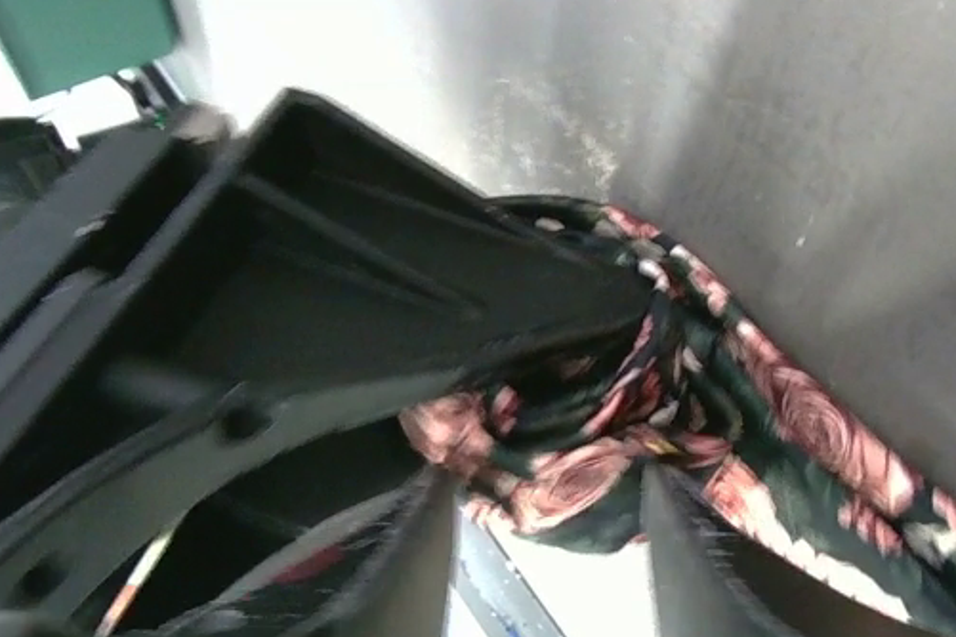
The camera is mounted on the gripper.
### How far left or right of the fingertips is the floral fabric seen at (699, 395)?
Just about 2.9 centimeters right.

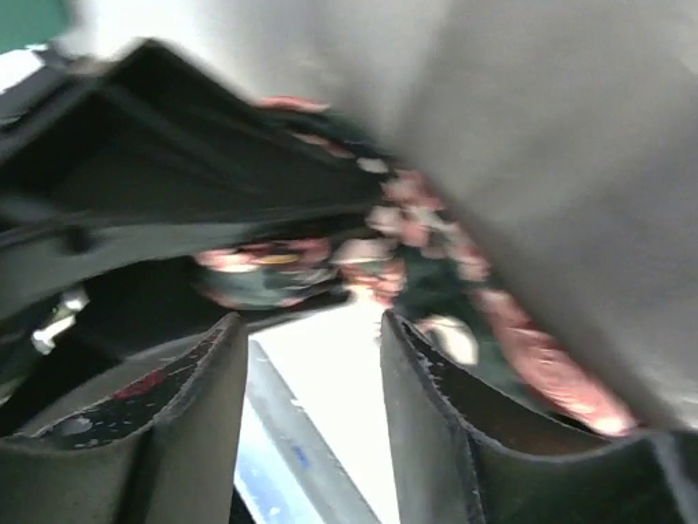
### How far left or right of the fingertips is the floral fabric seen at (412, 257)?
Just about 2.8 centimeters right.

